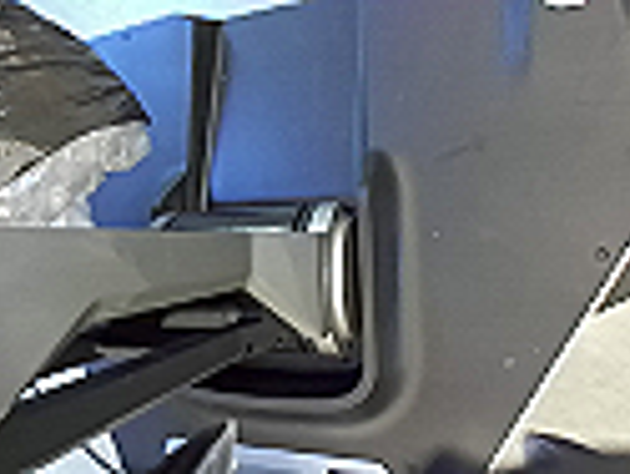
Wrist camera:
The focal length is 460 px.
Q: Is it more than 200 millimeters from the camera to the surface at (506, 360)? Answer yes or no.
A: yes
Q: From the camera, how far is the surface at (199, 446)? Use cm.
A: 10.1
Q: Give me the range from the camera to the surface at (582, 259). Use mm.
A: 348
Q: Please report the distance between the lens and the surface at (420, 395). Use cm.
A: 36.2
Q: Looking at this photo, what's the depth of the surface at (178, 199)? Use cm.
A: 47.3
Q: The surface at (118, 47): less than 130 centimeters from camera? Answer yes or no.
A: yes
